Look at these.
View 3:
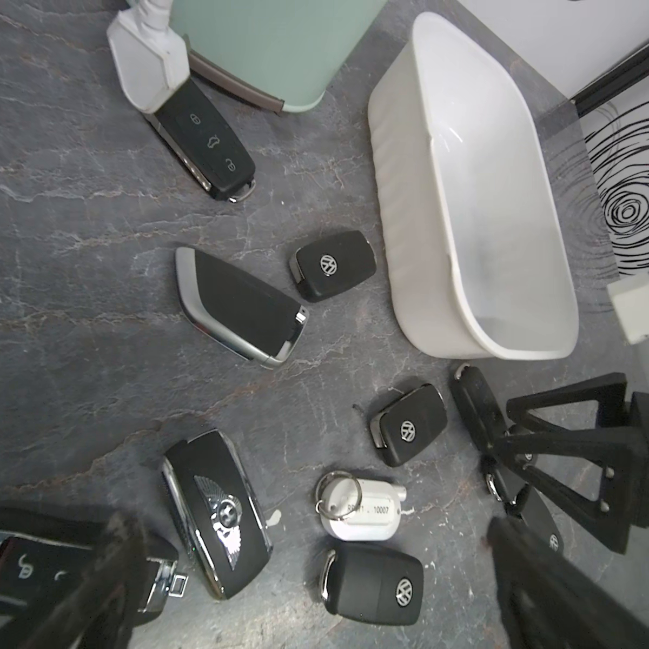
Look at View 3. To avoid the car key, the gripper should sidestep right.
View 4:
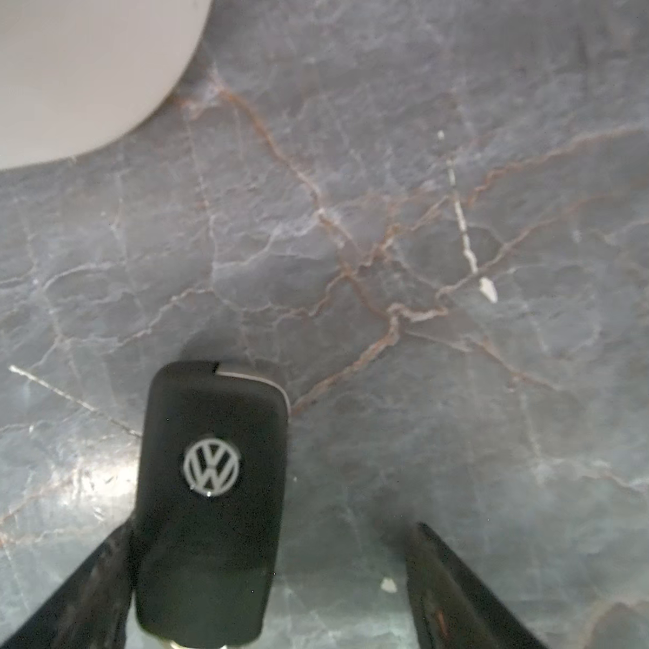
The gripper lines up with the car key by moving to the left.
